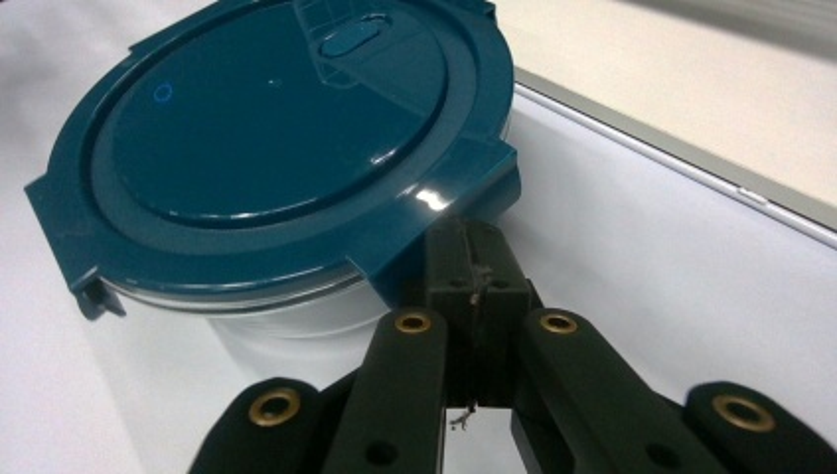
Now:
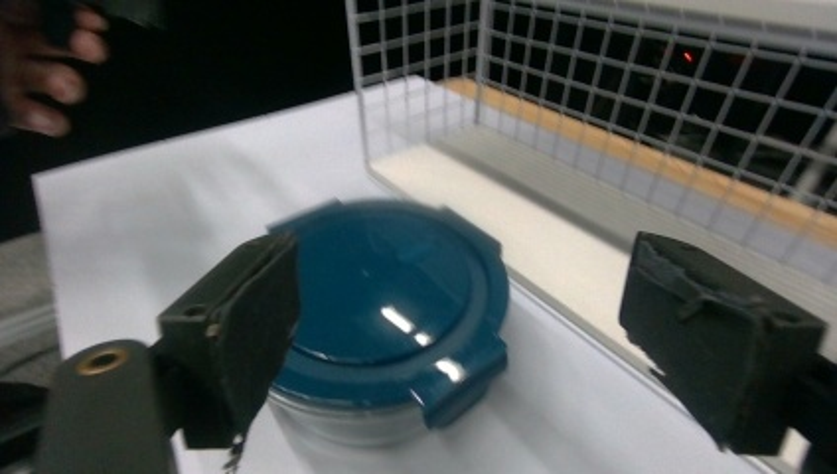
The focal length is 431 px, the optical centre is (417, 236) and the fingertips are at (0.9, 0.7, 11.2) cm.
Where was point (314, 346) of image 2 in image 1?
[190, 206]
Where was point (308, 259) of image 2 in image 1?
[185, 78]
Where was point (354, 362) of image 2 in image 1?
[255, 218]
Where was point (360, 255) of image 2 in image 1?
[266, 60]
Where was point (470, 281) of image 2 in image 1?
[447, 64]
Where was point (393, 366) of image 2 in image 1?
[324, 212]
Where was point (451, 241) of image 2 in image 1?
[412, 14]
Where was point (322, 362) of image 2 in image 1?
[205, 228]
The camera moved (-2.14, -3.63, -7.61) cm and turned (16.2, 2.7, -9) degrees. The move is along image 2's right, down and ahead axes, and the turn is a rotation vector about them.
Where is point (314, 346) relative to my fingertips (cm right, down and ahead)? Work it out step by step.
In image 1: (190, 206)
Lens distortion: small
Without the rotation = (190, 206) rotated by (-16.2, -2.7, 9) degrees = (159, 291)
Shift in x = 159 - 314 = -155 px
Pixels from centre = 159 - 417 = -258 px
Depth = (focal length × move right - pixels from centre × move ahead) / shift = (431 × (-2.14) - (-258) × (-7.61)) / (-155) = (-922.34 - 1963.38) / (-155) = -2885.72 / (-155) = 18.6 cm
Right of the camera = (x - centre x) × depth / focal length = (314 - 417) × 18.6 / 431 = -4.4 cm
Down from the camera = (y - centre y) × depth / focal length = (346 - 236) × 18.6 / 431 = 4.7 cm
From the fingertips = (right, down, depth) - fingertips = (-4.4, 4.7, 18.6) - (0.9, 0.7, 11.2) = (-5.3, 4.0, 7.4) cm
Between the fingers? no
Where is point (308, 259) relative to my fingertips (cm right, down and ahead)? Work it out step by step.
In image 1: (185, 78)
Lens distortion: small
Without the rotation = (185, 78) rotated by (-16.2, -2.7, 9) degrees = (193, 170)
Shift in x = 193 - 308 = -115 px
Pixels from centre = 193 - 417 = -224 px
Depth = (focal length × move right - pixels from centre × move ahead) / shift = (431 × (-2.14) - (-224) × (-7.61)) / (-115) = (-922.34 - 1704.64) / (-115) = -2626.98 / (-115) = 22.8 cm
Right of the camera = (x - centre x) × depth / focal length = (308 - 417) × 22.8 / 431 = -5.8 cm
Down from the camera = (y - centre y) × depth / focal length = (259 - 236) × 22.8 / 431 = 1.2 cm
From the fingertips = (right, down, depth) - fingertips = (-5.8, 1.2, 22.8) - (0.9, 0.7, 11.2) = (-6.7, 0.5, 11.6) cm
Between the fingers? no
